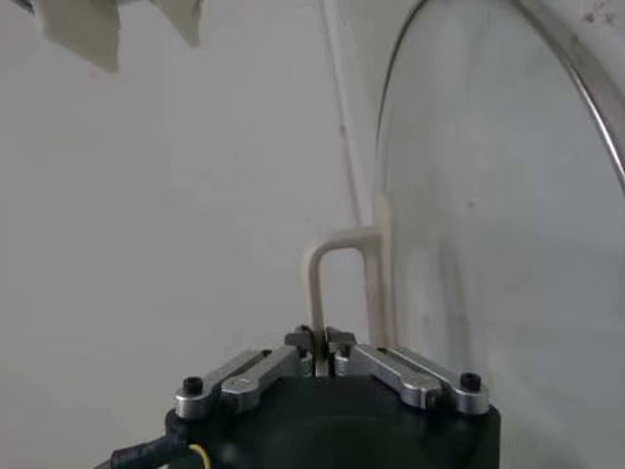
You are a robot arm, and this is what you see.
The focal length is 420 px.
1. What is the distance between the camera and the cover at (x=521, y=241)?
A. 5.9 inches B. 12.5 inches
A. 5.9 inches
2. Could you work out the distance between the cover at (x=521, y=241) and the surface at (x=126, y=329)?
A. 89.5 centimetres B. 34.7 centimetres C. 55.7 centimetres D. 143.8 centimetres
C. 55.7 centimetres
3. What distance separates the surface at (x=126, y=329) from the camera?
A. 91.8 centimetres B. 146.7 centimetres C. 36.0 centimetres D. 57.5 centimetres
D. 57.5 centimetres
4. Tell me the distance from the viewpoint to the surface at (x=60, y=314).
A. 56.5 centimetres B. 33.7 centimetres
A. 56.5 centimetres
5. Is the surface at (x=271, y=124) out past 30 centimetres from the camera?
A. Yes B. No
A. Yes
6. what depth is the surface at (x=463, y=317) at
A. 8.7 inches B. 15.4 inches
A. 8.7 inches
